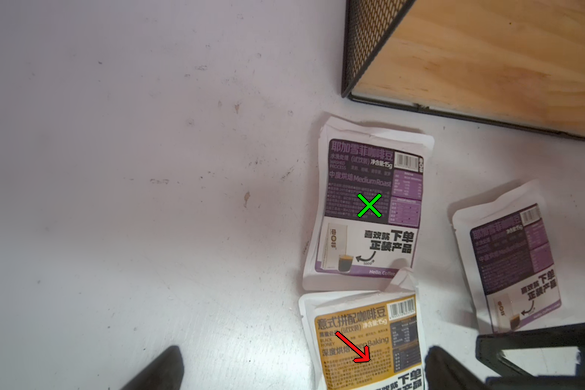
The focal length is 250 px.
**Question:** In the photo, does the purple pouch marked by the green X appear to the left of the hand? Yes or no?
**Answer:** no

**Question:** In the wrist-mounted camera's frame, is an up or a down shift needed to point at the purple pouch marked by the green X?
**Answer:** Looks like up.

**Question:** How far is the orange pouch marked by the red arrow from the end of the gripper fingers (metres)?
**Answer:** I'd put it at 0.11 m.

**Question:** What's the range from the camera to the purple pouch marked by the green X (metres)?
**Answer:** About 0.19 m.

